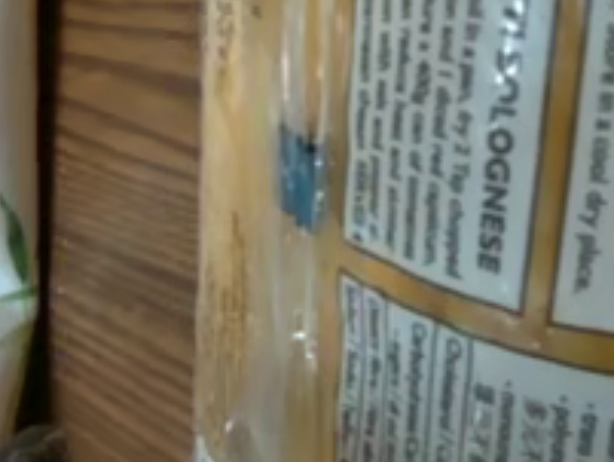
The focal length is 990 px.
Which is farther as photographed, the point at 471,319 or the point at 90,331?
the point at 90,331

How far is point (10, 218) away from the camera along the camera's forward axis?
201 mm

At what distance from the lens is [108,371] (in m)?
0.199

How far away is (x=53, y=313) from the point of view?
21.1 cm

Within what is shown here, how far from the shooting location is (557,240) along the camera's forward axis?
0.072 metres

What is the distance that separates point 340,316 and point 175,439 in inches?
4.01

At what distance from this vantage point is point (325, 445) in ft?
0.315

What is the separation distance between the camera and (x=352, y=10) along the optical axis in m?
0.082

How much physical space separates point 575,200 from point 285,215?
33mm

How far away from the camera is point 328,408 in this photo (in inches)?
3.71

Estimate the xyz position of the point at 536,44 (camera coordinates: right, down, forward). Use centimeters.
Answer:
(1.7, -1.3, 7.0)

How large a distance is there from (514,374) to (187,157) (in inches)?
3.82

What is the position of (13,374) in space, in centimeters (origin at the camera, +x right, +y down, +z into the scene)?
(-5.8, 2.8, 21.5)

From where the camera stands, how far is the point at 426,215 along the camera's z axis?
0.080m

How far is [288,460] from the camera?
0.102 meters

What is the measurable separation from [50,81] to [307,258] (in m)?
0.116

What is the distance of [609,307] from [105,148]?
0.128m

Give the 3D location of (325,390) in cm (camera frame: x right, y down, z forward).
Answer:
(0.2, 1.4, 9.4)
